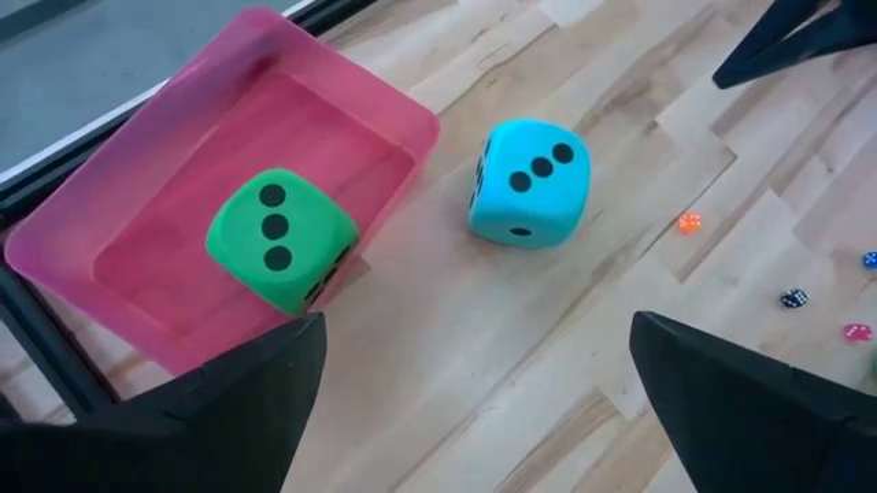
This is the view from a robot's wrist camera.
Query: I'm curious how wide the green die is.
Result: 8.3 cm
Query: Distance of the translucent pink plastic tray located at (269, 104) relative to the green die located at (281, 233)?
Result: 16.9 cm
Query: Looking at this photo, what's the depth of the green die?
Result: 29.0 cm
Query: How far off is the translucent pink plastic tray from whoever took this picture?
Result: 39.8 cm
